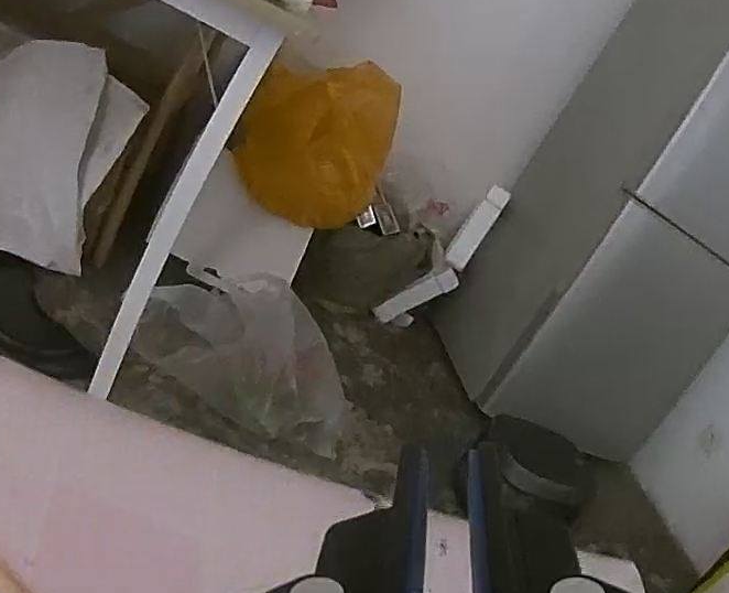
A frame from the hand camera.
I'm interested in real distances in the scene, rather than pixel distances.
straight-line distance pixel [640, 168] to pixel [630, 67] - 16.0in
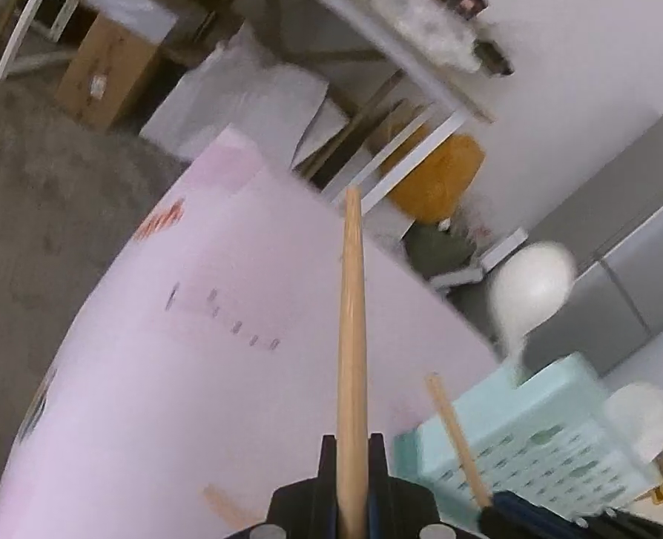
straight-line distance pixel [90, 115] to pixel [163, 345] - 48.3in
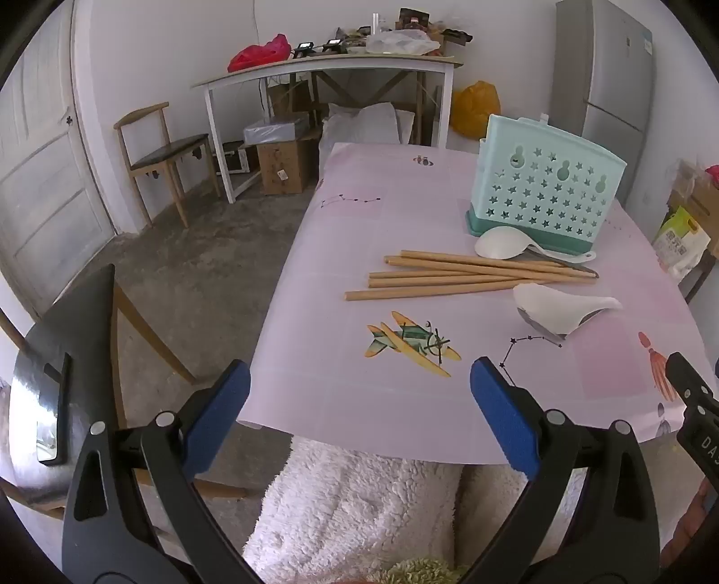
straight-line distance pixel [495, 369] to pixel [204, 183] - 82.0in
